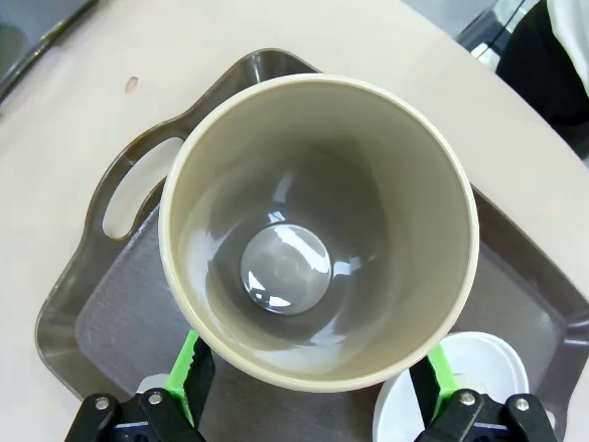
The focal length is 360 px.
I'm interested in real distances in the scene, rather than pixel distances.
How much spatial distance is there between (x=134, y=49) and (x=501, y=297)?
379 millimetres

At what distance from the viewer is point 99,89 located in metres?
0.268

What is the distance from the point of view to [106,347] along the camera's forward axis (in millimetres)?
226

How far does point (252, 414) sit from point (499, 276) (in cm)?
22.1

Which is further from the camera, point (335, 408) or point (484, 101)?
point (484, 101)

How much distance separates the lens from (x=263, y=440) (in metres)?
0.224

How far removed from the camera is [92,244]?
221 mm

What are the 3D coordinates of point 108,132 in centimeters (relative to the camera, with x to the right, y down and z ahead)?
(-14.9, -7.2, 26.1)

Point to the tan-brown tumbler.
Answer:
(318, 226)

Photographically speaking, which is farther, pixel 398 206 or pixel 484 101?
pixel 484 101

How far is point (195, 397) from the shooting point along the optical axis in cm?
11.0

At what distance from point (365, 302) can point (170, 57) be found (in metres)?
0.262

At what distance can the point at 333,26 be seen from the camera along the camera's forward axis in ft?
0.992

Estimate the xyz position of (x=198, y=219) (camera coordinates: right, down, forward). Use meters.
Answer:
(-0.030, 0.000, 0.113)

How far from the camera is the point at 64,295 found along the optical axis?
0.705 feet

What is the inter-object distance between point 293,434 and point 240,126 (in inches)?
8.55

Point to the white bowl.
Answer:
(463,371)

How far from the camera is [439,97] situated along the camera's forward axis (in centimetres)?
29.9
